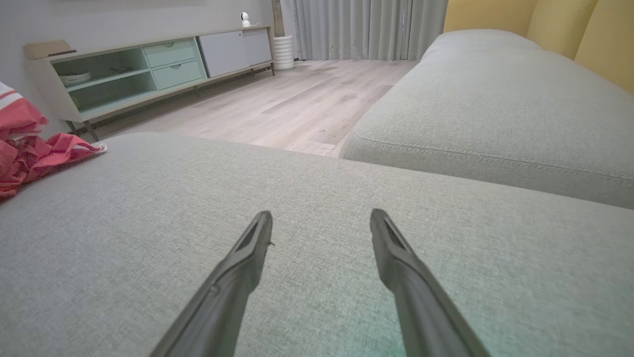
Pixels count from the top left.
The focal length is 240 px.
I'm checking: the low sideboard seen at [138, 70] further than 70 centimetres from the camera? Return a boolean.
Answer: true
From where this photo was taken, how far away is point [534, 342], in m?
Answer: 0.103 metres
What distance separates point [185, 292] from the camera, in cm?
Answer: 13.8 centimetres
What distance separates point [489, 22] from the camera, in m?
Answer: 1.870 metres
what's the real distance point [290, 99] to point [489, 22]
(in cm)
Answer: 170.8 centimetres
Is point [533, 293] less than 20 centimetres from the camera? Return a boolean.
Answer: true
